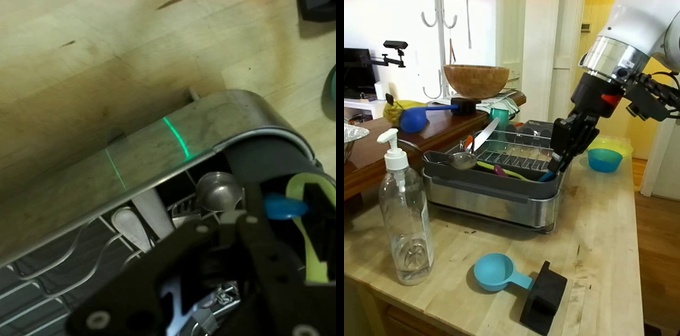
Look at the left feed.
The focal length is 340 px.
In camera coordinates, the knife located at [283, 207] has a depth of 6 inches.
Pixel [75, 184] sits 10 inches from the camera.
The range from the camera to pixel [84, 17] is 10 inches.
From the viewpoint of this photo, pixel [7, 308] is 14 inches away.
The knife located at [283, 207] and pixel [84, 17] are 8 inches apart.
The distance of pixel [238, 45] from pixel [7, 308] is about 13 inches.
